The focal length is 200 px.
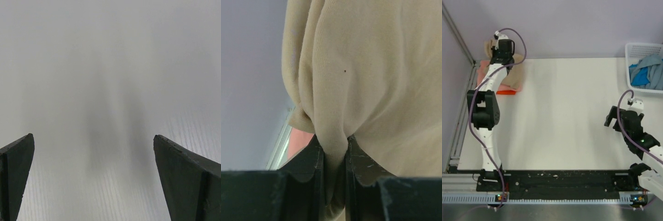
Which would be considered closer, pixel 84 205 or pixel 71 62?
pixel 84 205

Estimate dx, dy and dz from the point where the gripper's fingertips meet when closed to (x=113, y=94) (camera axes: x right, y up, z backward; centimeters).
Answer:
(1.6, 4.2, -10.7)

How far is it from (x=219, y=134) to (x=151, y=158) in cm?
8.0

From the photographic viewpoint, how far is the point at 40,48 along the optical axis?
28.2 centimetres

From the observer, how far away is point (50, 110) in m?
0.264

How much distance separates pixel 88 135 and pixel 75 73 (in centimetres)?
8.6

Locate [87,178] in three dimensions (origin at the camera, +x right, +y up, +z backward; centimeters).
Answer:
(-2.8, -8.4, -24.3)

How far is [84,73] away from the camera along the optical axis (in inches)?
10.45

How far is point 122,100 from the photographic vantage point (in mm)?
252

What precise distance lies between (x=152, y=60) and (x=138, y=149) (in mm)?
112

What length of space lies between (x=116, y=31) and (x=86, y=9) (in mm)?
58

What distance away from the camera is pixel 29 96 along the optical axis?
10.71 inches

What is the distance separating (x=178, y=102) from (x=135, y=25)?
116 millimetres

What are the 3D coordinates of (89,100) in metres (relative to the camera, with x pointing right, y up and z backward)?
(-0.028, 0.012, -0.258)

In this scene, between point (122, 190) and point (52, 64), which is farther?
point (52, 64)

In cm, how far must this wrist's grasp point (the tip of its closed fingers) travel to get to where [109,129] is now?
10.0

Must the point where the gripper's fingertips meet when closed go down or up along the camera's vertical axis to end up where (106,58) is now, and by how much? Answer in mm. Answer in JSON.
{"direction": "up", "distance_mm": 91}

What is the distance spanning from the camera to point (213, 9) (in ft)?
0.831

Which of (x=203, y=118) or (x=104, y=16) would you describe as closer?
(x=203, y=118)

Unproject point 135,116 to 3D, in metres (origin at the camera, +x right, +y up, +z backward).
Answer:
(0.030, -0.008, -0.246)

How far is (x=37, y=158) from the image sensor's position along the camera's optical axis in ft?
0.840

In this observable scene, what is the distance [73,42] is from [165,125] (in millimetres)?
167

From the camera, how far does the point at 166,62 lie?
0.251 meters

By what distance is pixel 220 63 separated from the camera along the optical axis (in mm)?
242

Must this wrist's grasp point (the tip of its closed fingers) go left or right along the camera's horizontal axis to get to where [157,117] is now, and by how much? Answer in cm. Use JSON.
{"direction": "right", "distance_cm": 6.9}
